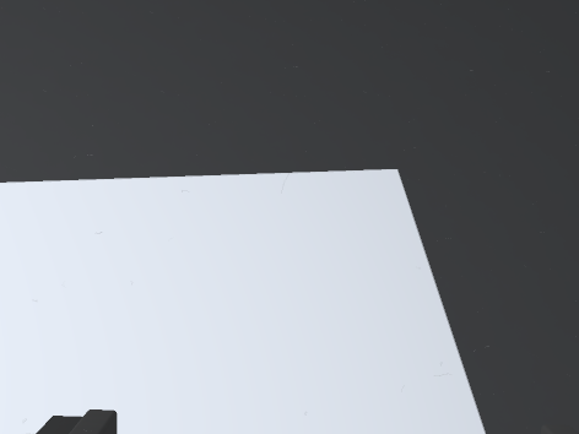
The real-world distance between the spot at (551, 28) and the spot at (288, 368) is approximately 1.66 m.
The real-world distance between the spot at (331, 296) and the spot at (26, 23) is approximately 1.17 m.
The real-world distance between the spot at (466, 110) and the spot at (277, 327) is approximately 1.23 m.
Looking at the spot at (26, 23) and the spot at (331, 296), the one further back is the spot at (26, 23).
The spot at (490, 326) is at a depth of 1.20 m.
